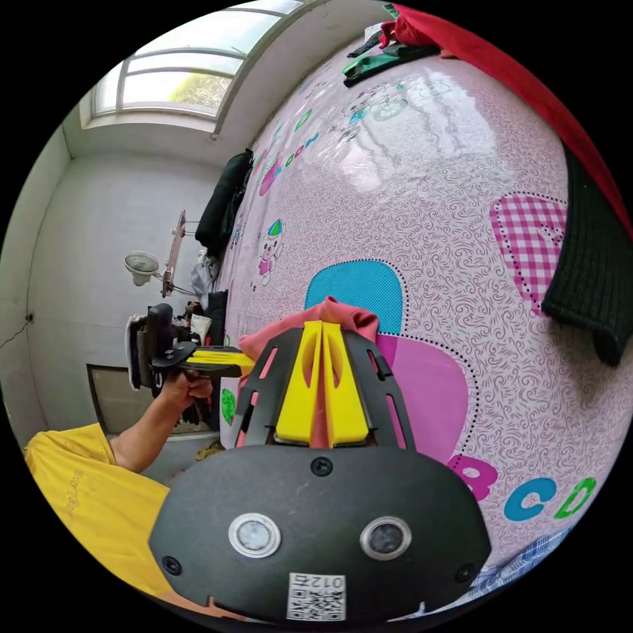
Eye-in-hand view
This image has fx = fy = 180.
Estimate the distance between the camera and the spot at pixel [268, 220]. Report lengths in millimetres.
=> about 357 millimeters
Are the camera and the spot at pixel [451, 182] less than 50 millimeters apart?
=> no
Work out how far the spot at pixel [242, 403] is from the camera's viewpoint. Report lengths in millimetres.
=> about 68 millimeters
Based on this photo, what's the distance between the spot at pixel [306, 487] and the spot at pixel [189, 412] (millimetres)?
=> about 732 millimeters
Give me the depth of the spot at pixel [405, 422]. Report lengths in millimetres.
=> about 64 millimeters
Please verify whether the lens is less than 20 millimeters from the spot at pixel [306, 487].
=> no
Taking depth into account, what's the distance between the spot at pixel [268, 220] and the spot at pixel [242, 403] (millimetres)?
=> about 394 millimeters
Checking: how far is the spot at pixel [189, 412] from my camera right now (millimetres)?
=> about 532 millimeters
